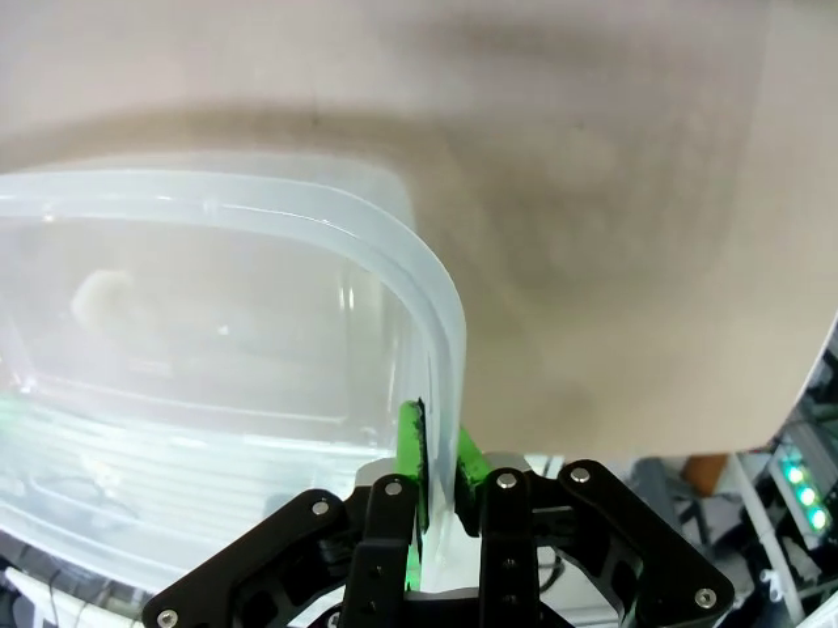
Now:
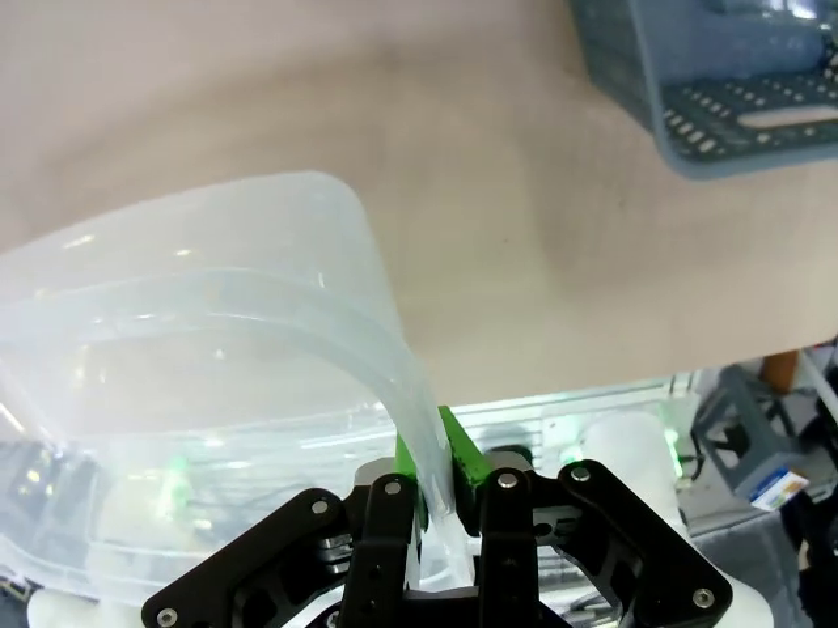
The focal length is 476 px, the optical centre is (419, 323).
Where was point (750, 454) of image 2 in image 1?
hidden
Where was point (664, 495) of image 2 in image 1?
hidden
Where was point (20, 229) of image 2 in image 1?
out of view
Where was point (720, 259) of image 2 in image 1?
[546, 251]
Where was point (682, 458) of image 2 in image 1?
hidden
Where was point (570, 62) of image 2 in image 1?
out of view
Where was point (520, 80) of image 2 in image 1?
out of view
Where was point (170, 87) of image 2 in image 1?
out of view
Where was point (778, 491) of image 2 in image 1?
hidden
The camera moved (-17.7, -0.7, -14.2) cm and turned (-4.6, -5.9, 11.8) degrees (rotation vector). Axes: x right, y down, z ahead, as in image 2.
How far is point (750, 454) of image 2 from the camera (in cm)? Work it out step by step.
In image 1: hidden, so can't triangulate
Estimated depth ≈ 131.3 cm
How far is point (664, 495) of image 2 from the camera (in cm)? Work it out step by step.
In image 1: hidden, so can't triangulate
Estimated depth ≈ 53.1 cm
